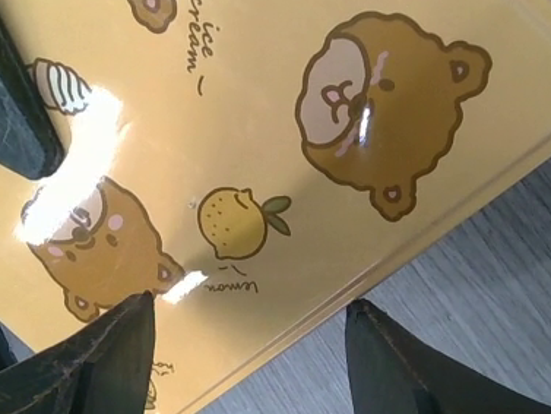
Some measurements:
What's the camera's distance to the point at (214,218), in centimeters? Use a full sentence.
Looking through the camera, the point at (214,218) is about 13.8 centimeters away.

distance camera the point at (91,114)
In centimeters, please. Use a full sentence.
From the viewpoint of this photo, the point at (91,114) is 13.7 centimeters away.

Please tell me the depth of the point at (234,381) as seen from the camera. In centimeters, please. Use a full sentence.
The distance between the lens and the point at (234,381) is 16.6 centimeters.

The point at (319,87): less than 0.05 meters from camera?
no

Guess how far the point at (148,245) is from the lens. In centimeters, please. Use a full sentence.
The camera sees the point at (148,245) at a depth of 14.9 centimeters.

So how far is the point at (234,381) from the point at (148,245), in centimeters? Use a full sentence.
Measured point to point, the point at (234,381) and the point at (148,245) are 4.9 centimeters apart.

